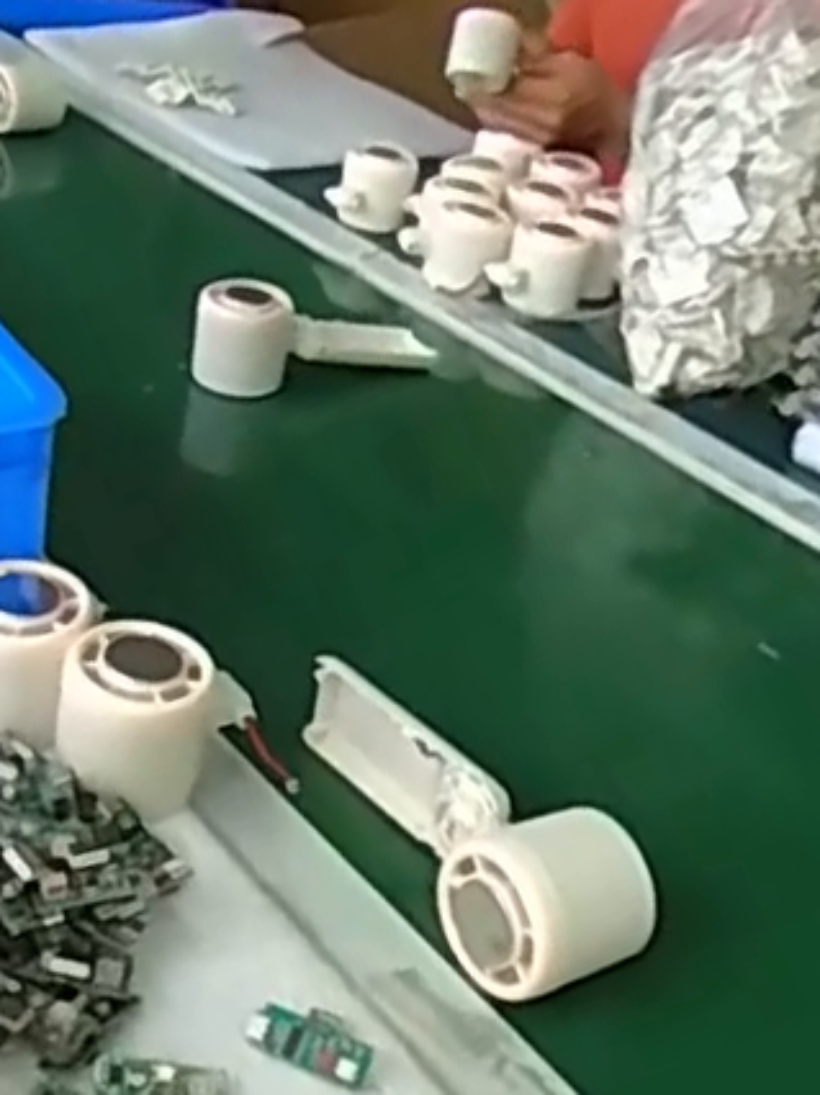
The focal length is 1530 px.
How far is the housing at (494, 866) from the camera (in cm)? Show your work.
Endpoints: (320, 658), (555, 995)
Actual span ≈ 15.7 cm
Span in pixels = sqrt((555 - 320)^2 + (995 - 658)^2) = 411 px
Distance from the camera = focal length * actual span / span in pixels = 1530 * 15.7 / 411 = 58.4 cm
